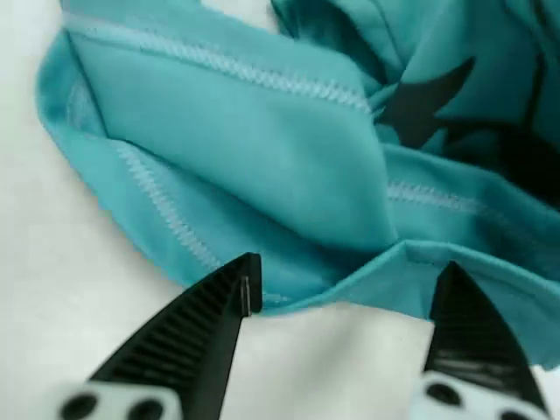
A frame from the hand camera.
the depth at point (325, 104)? A rough figure will do. -> around 121 mm
Please verify whether the lens is less than 180 mm from point (213, 337). -> yes
farther from camera: point (227, 333) or point (414, 178)? -> point (414, 178)
From where this photo was taken, how far away is point (21, 59)? A rough figure will do. -> around 159 mm
Give me the range from the camera to point (481, 345). A rough figure will do. -> around 88 mm
How far away from the viewer does point (292, 327) sit? A rough figure will do. -> around 176 mm
